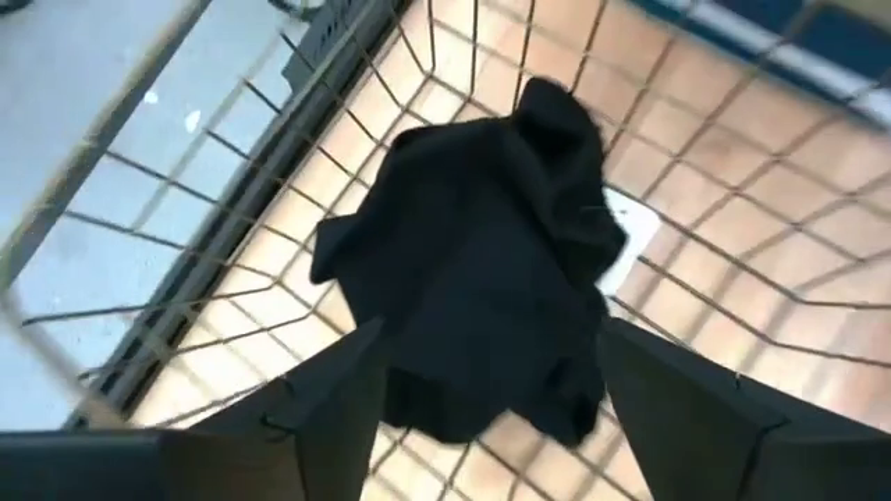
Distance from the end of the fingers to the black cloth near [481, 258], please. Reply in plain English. Measured at the fingertips, my distance to the black cloth is 74 mm.
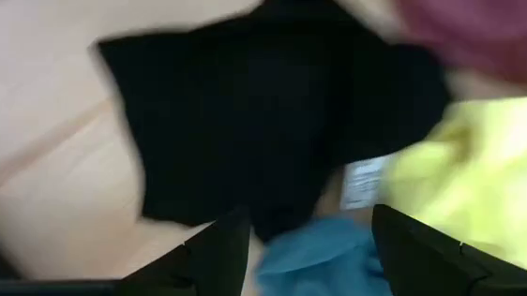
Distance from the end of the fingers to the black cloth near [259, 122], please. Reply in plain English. Measured at the fingertips, my distance to the black cloth is 115 mm.
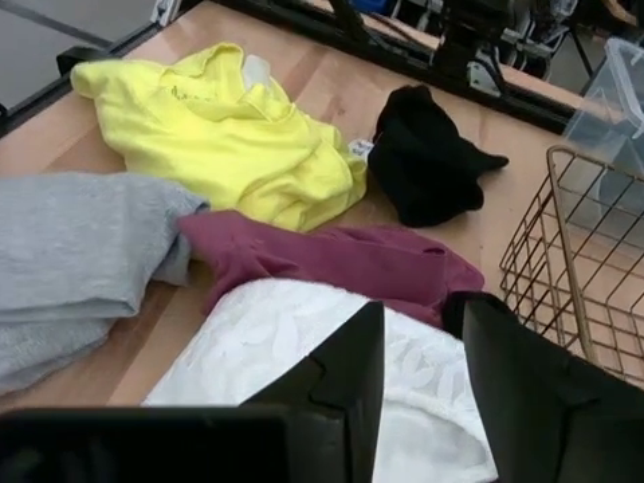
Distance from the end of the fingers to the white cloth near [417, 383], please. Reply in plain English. Measured at the fingertips, my distance to the white cloth near [417, 383] is 143 mm.
